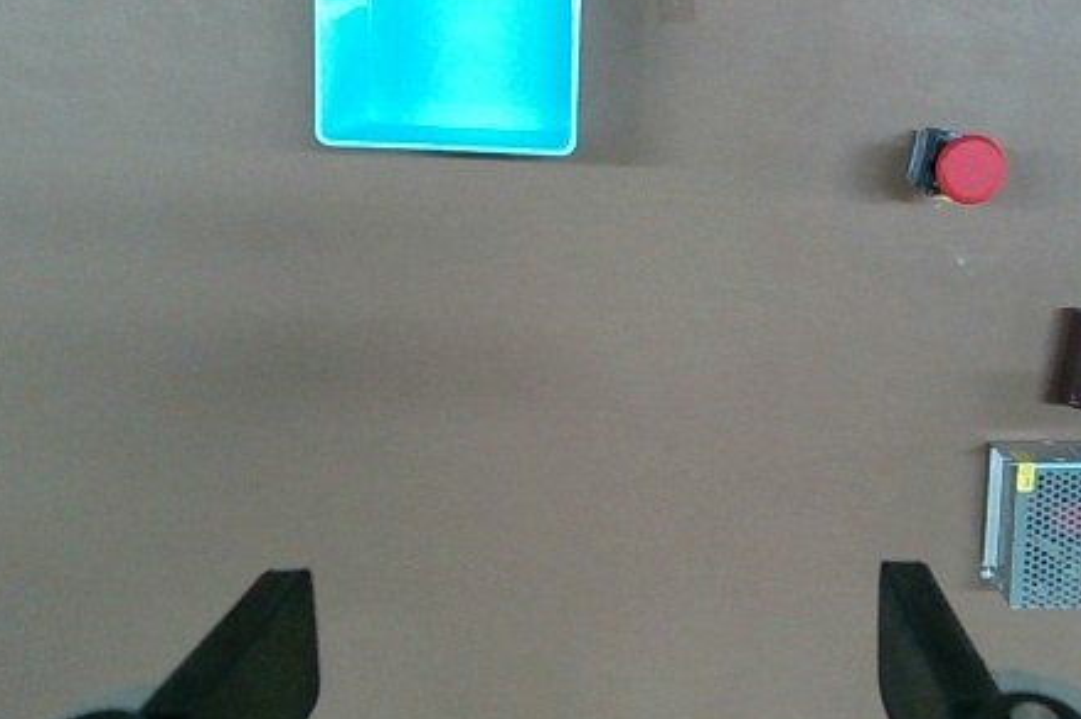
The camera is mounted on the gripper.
Input: need width of the red button at 968,168
Output: 1.5 inches
